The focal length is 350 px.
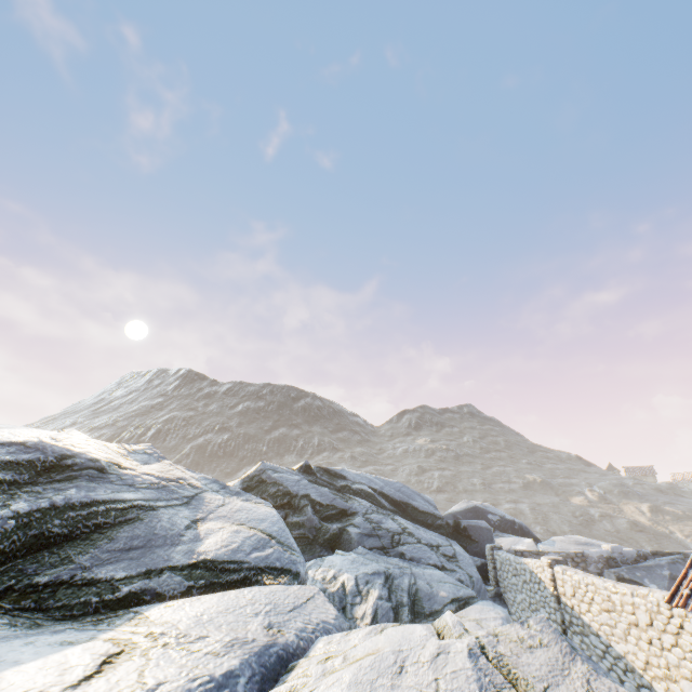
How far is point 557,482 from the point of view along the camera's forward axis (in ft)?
236

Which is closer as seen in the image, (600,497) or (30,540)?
(30,540)

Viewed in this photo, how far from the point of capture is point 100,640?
4.37m

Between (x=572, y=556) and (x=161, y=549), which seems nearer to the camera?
(x=161, y=549)

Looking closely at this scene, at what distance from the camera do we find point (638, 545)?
150 ft

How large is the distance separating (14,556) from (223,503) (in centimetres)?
537

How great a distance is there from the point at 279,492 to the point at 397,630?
1393cm

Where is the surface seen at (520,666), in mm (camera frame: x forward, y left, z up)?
(3479, -1756, -3223)

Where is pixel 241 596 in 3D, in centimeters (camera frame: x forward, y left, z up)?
(604, 182, -437)

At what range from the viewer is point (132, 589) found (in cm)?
620

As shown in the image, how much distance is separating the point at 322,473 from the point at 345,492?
1922 millimetres

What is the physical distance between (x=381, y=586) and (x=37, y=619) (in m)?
7.74

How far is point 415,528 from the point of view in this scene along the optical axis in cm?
1722

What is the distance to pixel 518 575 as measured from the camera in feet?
49.4

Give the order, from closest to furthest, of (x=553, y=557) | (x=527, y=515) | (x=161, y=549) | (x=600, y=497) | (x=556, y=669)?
(x=556, y=669) → (x=161, y=549) → (x=553, y=557) → (x=527, y=515) → (x=600, y=497)

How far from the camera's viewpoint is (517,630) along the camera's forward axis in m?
3.99

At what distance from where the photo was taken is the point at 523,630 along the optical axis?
396 cm

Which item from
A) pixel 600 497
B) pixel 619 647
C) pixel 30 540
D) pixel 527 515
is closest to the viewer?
pixel 30 540

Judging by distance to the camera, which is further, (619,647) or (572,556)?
(572,556)

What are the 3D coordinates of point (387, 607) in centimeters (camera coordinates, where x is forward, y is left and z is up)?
(893, -107, -674)

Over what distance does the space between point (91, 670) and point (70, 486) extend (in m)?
5.79

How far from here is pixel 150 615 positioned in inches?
211

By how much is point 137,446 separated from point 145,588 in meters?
8.97
